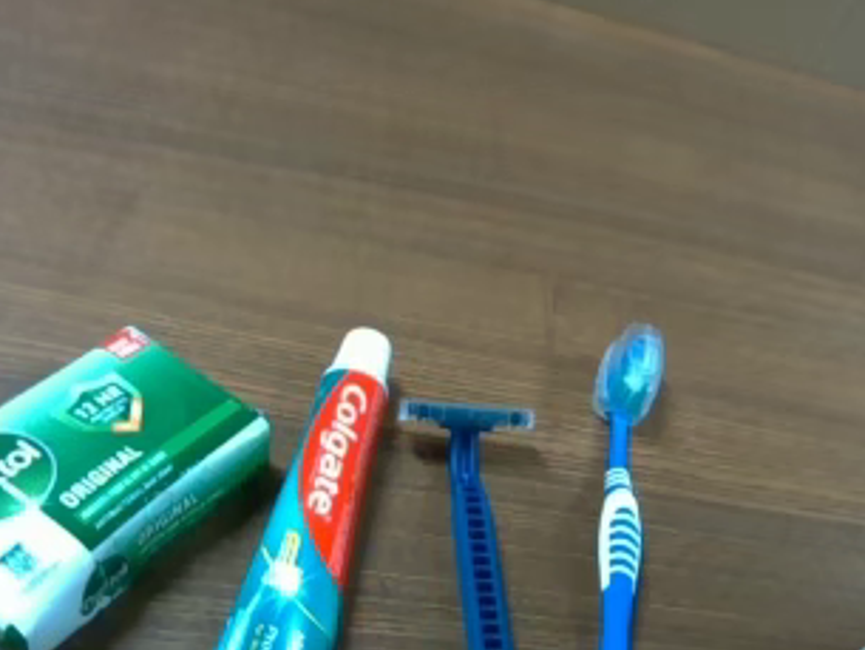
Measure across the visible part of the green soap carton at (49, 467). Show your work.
True size: about 5.4 cm
Opposite edges: (0, 408), (136, 572)
Size in pixels = sqrt((136 - 0)^2 + (572 - 408)^2) = 213 px
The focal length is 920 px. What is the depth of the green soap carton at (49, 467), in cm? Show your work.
Distance from the camera = focal length * true size / size in pixels = 920 * 5.4 / 213 = 23.3 cm
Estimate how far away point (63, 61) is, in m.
0.392
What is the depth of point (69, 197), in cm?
33.6
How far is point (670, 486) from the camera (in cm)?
32.1
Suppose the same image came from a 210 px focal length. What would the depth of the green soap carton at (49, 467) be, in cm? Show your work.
Distance from the camera = focal length * true size / size in pixels = 210 * 5.4 / 213 = 5.3 cm
